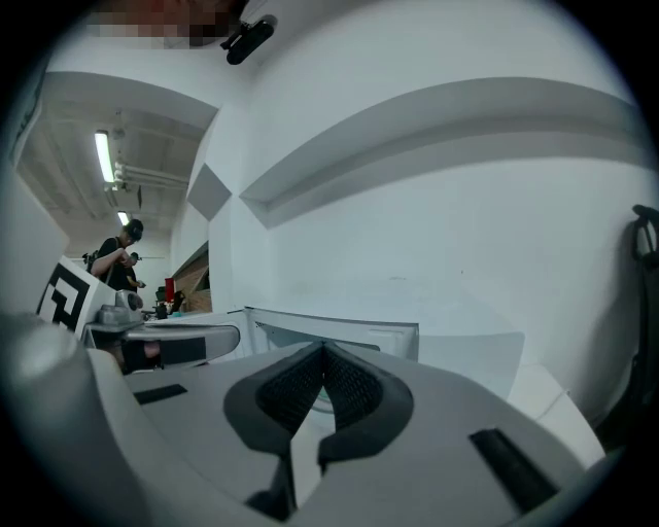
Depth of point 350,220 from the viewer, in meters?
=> It's roughly 0.506 m from the lens.
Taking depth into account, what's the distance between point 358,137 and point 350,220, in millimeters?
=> Just about 273 mm.
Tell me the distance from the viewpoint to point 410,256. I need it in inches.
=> It's about 15.9 in away.
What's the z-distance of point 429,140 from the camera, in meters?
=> Depth: 0.351 m.
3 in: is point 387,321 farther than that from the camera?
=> yes
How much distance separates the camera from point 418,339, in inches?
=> It's about 4.7 in away.
